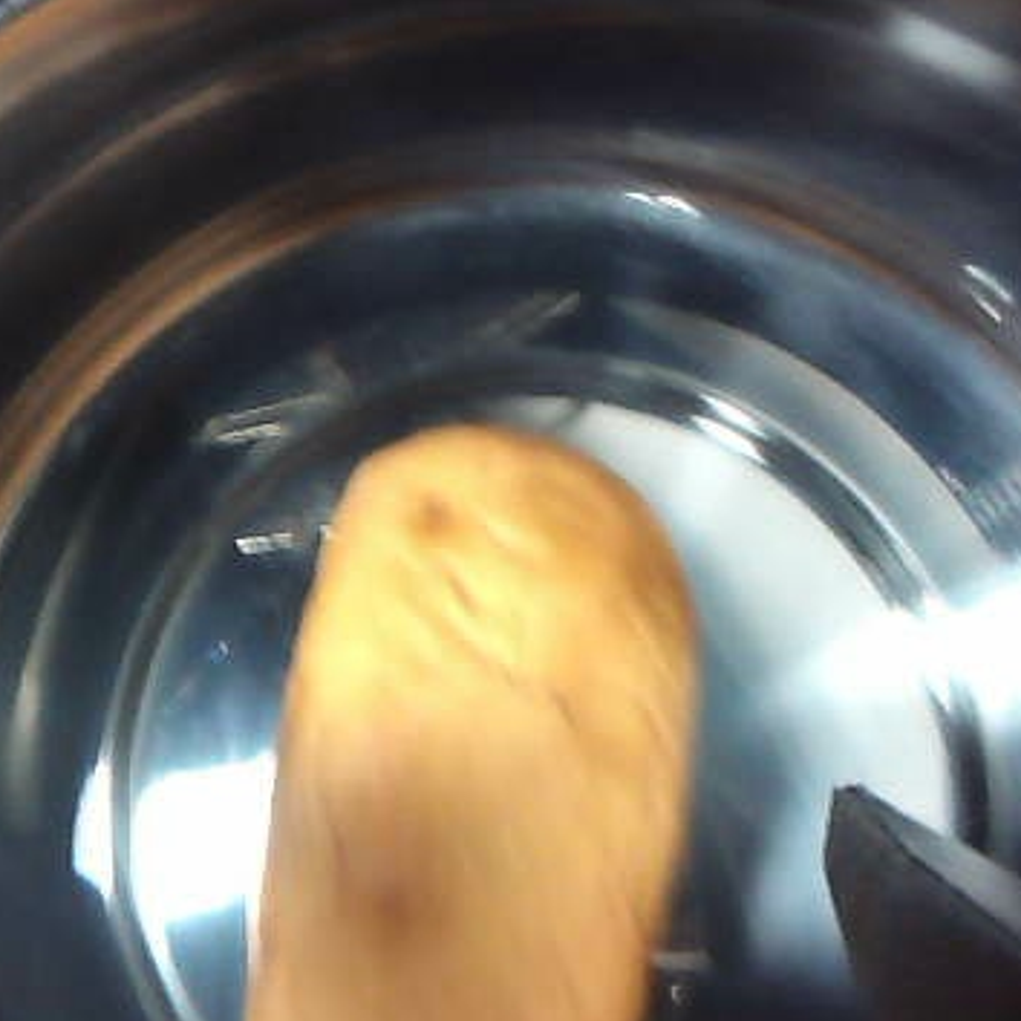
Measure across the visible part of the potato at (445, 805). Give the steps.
Real size ≈ 4.8 cm
Edge pixels: (276, 779), (684, 842)
Size in pixels = √((684 − 276)² + (842 − 779)²) = 413 px
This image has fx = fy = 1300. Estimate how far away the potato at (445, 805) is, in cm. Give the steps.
Distance = focal length × real size ÷ size in pixels = 1300 × 4.8 ÷ 413 = 15.1 cm
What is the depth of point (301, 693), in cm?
15.5
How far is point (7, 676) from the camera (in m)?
0.199
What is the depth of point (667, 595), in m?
0.156
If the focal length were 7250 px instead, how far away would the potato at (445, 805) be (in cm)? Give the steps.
Distance = focal length × real size ÷ size in pixels = 7250 × 4.8 ÷ 413 = 84.3 cm
